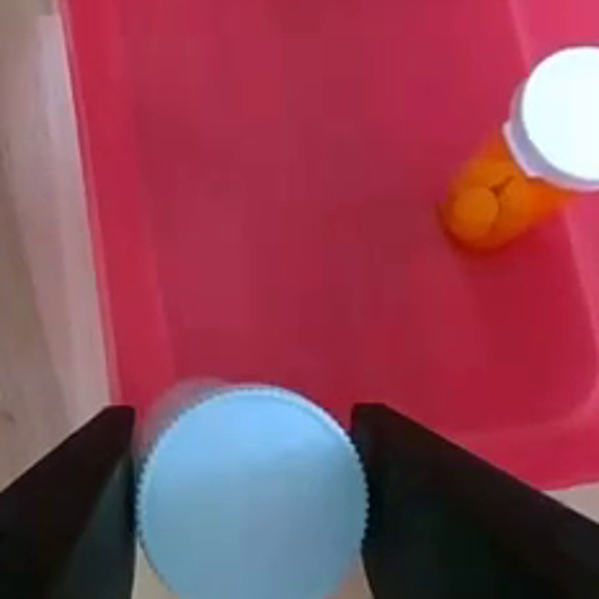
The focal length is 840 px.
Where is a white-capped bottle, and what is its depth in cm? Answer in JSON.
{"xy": [254, 499], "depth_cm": 9.1}
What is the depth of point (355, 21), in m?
0.22
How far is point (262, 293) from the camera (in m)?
0.21
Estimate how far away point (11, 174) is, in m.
0.22
